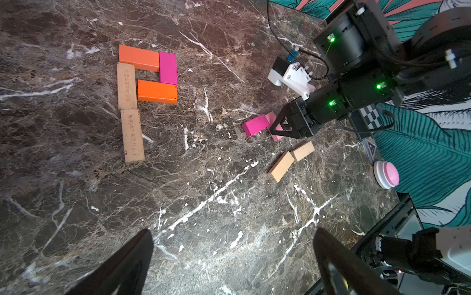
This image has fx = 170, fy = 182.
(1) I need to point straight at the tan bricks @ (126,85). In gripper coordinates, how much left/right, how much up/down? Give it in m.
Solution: left: 0.163 m; up: 0.047 m
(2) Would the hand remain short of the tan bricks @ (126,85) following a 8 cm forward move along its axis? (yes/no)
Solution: yes
